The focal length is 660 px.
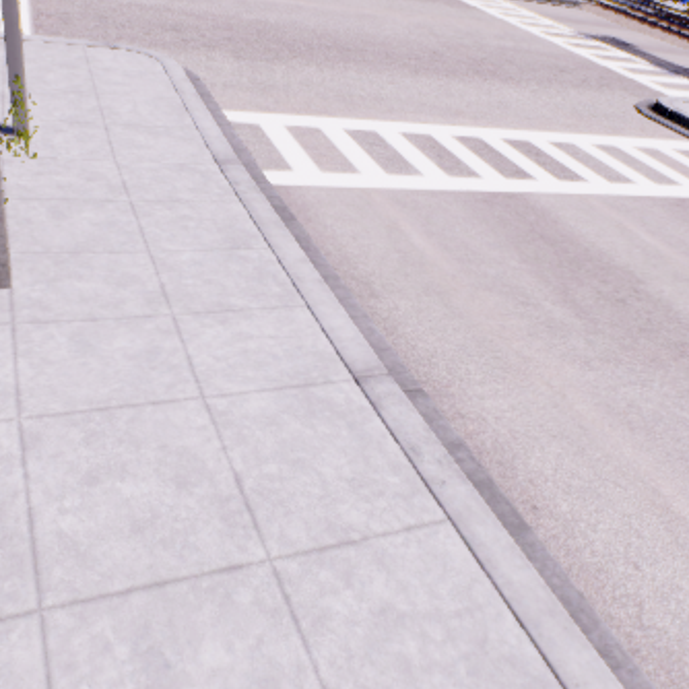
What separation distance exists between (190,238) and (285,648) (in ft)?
14.4

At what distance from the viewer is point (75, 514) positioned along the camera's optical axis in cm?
367

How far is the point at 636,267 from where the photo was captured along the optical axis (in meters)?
9.02

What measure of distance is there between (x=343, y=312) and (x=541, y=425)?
6.47 ft

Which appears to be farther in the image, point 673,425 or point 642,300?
point 642,300

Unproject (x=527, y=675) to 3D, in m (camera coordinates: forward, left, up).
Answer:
(3.55, -0.96, -1.77)

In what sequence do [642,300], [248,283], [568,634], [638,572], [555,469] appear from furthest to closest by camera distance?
[642,300]
[248,283]
[555,469]
[638,572]
[568,634]

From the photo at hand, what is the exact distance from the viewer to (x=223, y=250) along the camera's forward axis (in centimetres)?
655

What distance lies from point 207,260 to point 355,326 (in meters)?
1.62

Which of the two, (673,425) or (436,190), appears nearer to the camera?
(673,425)

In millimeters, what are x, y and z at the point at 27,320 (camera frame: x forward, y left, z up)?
(4993, 2504, 182)

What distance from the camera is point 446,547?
4.13 meters

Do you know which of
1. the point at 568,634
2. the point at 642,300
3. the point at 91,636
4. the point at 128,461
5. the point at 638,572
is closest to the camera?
the point at 91,636

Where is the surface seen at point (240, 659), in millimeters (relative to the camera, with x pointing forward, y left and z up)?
(3228, 535, -1590)

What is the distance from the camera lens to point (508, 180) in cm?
1082

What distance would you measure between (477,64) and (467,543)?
1605cm

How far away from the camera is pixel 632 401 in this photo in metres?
6.42

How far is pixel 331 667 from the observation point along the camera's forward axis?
3.31 m

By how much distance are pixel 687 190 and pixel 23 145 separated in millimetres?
10790

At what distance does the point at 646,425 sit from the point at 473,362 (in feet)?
5.24

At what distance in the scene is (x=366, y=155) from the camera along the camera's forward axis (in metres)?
10.4

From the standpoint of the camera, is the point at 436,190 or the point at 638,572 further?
the point at 436,190

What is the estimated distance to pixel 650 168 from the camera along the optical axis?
12961 mm
